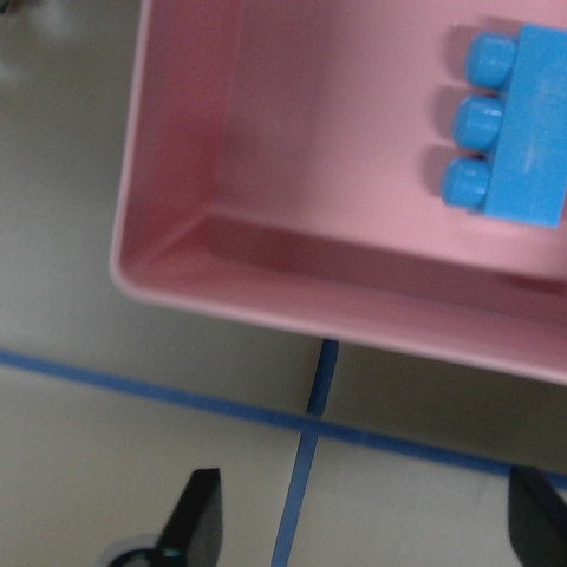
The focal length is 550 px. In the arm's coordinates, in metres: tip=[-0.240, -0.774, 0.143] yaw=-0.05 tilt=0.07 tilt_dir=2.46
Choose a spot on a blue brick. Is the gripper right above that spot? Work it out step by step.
Blue brick: at (526, 126)
Where the gripper would land: (364, 364)
Gap right in the image ≈ 0.080 m
Gap up in the image ≈ 0.124 m
Image right, in the arm's axes = (cos(yaw), sin(yaw)) = (cos(-0.05), sin(-0.05)) = (0.999, -0.050)
Image up, in the arm's axes = (-sin(yaw), cos(yaw)) = (0.050, 0.999)
Move = gap right × image right + gap up × image up = 0.080 × (0.999, -0.050) + 0.124 × (0.050, 0.999) = (0.086, 0.120) m
Goal = tip + move = (-0.240, -0.774) + (0.086, 0.120) = (-0.154, -0.654) m
Distance to move = √(0.086² + 0.120²) = 0.148 m
Lined up (within 0.02 m)? 0.148 ≥ 0.02, so no
